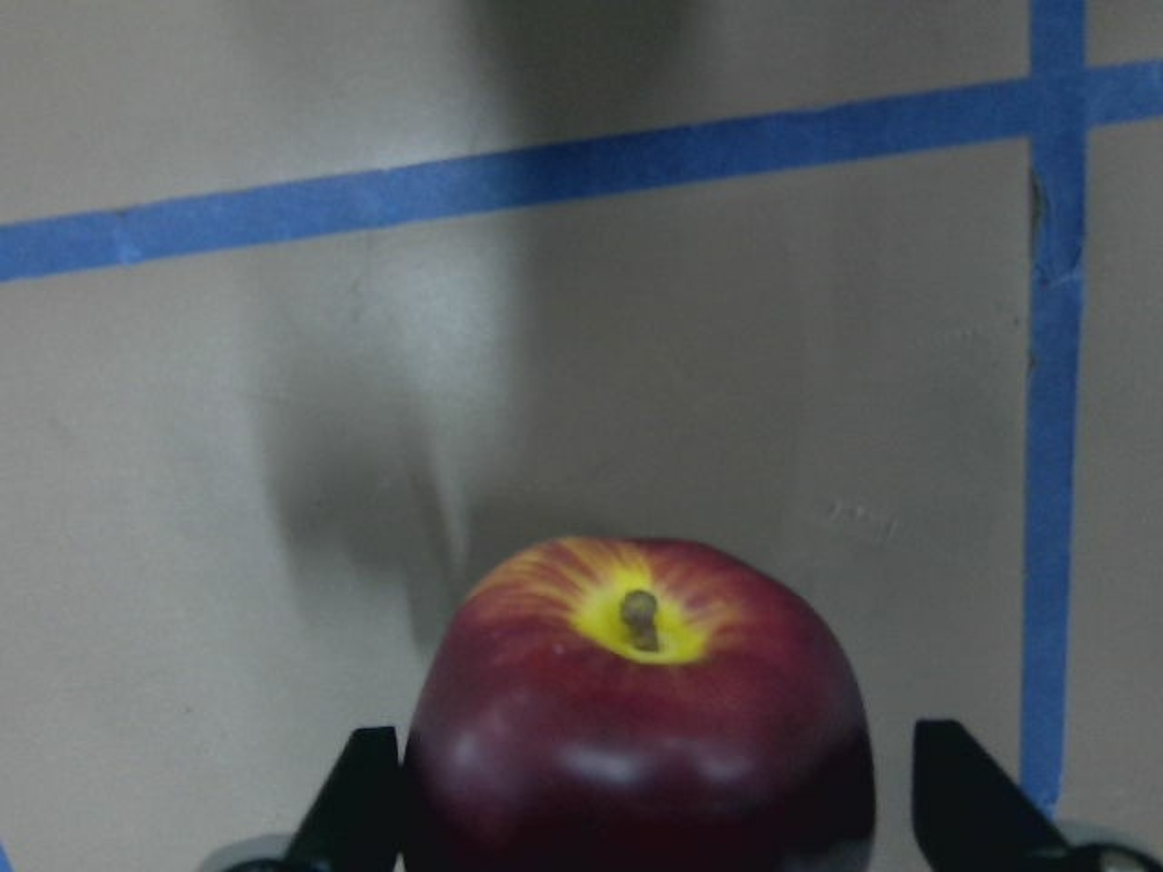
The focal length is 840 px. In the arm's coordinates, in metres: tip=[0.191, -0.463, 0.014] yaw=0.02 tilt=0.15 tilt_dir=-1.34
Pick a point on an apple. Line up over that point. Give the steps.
Apple: at (636, 707)
Going straight down, the gripper lands at: (640, 675)
Offset right in the image ≈ -0.005 m
Offset up in the image ≈ 0.024 m (measured in the arm's xy plane; from this camera angle, the point appears below the landing spot)
Image right, in the arm's axes = (cos(yaw), sin(yaw)) = (cos(0.02), sin(0.02)) = (1.000, 0.020)
Image up, in the arm's axes = (-sin(yaw), cos(yaw)) = (-0.020, 1.000)
Move = offset right × image right + offset up × image up = -0.005 × (1.000, 0.020) + 0.024 × (-0.020, 1.000) = (-0.005, 0.024) m
Target = tip + move = (0.191, -0.463) + (-0.005, 0.024) = (0.186, -0.439) m
Length of the move = √((-0.005)² + 0.024²) = 0.025 m
Lined up already (within 0.02 m)? 0.025 ≥ 0.02, so no
